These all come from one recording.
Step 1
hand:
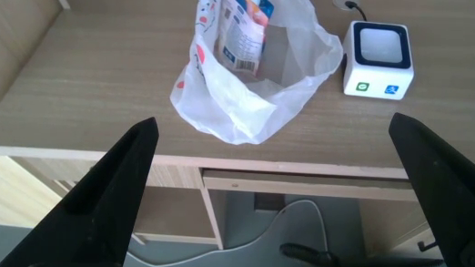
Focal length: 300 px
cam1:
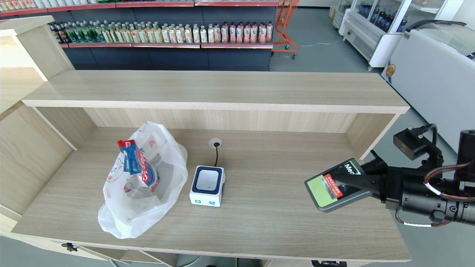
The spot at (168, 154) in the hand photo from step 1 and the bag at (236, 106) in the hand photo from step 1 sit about 5 inches from each other.
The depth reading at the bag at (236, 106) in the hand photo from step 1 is 14 inches.
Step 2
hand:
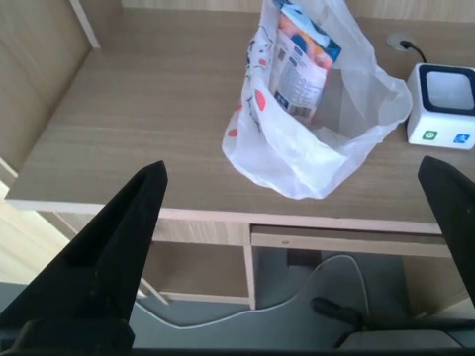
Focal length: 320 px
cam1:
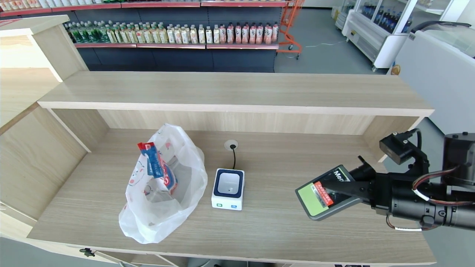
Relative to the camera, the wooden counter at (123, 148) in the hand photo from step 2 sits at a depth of 18 inches.
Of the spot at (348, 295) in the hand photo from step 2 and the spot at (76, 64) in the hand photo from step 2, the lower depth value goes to the spot at (76, 64) in the hand photo from step 2.
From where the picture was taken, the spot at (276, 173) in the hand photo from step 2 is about 15 inches away.
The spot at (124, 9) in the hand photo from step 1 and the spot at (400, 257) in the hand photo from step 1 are 37 inches apart.
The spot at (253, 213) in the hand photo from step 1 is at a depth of 41 inches.
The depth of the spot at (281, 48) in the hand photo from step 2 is 18 inches.
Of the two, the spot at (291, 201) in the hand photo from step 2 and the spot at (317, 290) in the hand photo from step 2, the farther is the spot at (317, 290) in the hand photo from step 2.
